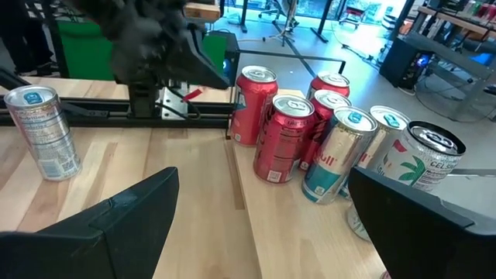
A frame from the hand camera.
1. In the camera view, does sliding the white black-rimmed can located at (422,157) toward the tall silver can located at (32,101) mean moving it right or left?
Left
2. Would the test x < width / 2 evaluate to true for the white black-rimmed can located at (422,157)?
No
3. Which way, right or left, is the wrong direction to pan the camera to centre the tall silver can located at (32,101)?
Right
